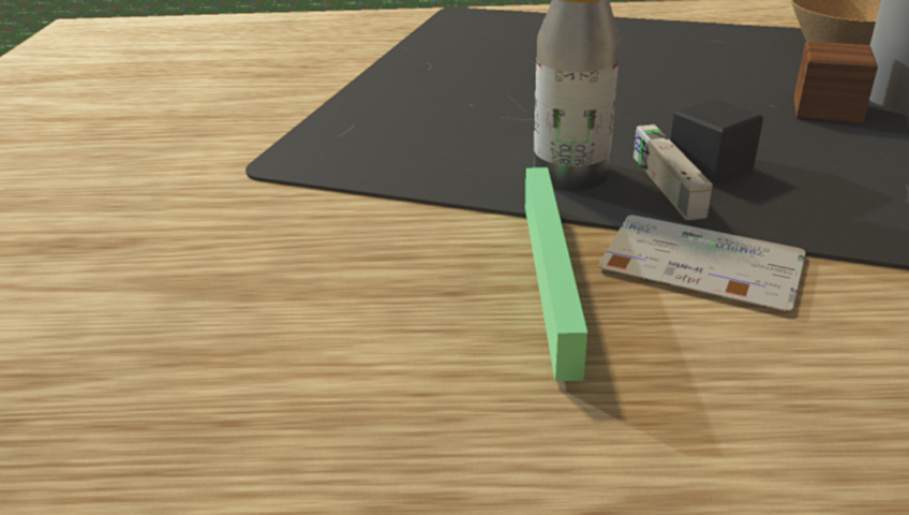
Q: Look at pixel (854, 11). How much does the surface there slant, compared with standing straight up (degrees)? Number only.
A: 30
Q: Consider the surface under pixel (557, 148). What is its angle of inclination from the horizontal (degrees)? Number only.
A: 90
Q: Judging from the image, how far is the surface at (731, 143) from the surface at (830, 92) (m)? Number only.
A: 0.117
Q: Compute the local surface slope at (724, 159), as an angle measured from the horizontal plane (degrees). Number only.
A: 90
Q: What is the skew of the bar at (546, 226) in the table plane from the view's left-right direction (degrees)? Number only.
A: 90
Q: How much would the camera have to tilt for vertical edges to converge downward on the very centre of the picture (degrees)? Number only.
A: 58
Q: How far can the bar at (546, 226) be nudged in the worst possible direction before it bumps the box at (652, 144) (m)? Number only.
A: 0.066
